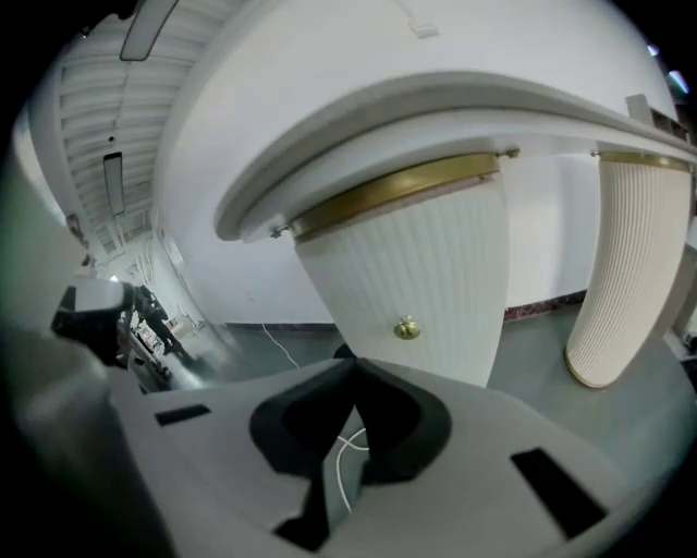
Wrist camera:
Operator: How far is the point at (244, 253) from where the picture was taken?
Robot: It's 1065 millimeters away.
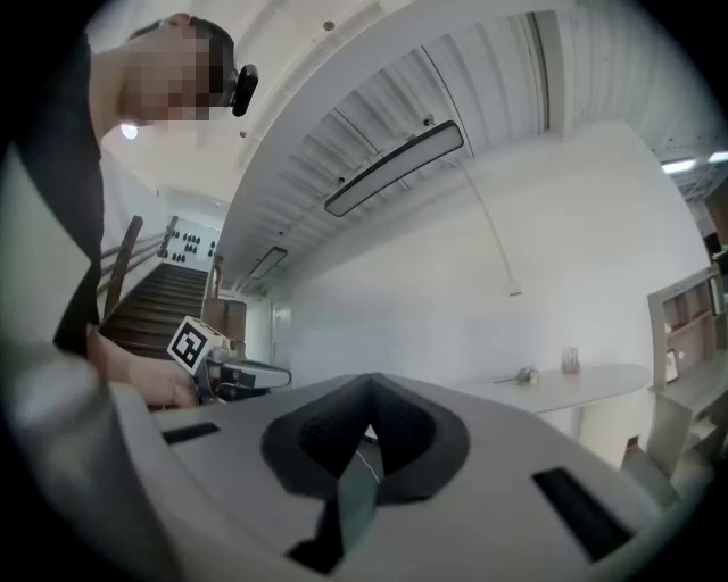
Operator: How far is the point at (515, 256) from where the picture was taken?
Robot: It's 987 millimeters away.
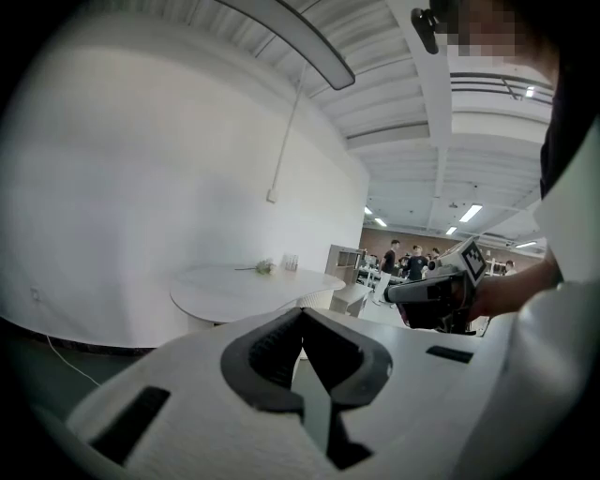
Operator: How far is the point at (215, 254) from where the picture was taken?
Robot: It's 879 millimeters away.
